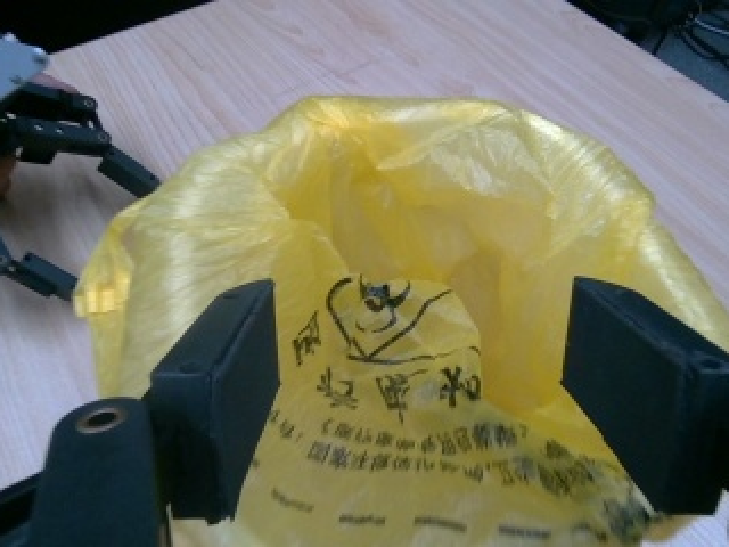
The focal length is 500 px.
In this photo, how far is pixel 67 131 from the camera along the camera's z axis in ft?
0.960

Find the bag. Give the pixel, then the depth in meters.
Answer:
(408, 377), 0.123 meters

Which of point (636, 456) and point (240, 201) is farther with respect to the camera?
point (240, 201)

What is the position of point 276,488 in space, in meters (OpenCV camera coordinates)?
(-0.018, 0.044, 0.101)

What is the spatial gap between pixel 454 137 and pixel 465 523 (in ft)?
0.326

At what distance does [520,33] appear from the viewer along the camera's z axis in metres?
0.448

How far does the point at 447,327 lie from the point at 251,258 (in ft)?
0.175

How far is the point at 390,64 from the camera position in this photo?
41.9 cm

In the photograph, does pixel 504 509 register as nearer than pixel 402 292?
Yes

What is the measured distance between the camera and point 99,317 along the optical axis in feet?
0.538

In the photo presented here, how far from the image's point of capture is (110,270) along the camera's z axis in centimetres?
16.7

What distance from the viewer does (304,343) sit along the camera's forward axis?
0.421 feet

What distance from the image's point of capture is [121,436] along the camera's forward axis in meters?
0.060

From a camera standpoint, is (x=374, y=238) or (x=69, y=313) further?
(x=69, y=313)

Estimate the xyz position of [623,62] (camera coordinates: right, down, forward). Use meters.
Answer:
(0.228, -0.185, 0.427)

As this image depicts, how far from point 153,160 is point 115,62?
12.6cm

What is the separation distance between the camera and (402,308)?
135mm

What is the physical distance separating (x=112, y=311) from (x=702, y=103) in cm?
46.0
